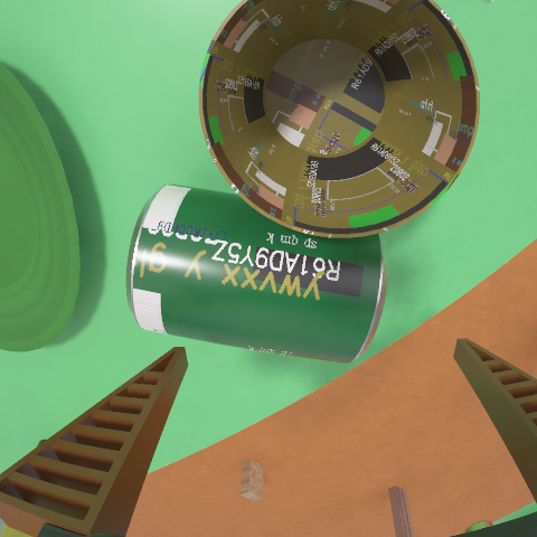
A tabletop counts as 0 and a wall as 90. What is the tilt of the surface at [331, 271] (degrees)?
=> Roughly 42°.
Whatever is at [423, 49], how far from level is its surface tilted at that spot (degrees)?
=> Roughly 81°.
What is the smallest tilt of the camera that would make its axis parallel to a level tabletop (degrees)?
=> Roughly 61°.
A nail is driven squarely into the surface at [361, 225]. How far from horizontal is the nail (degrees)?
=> Roughly 2°.
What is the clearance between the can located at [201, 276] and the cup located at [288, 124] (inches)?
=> Roughly 0.4 inches.
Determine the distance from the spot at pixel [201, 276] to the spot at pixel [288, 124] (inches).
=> Roughly 3.6 inches.
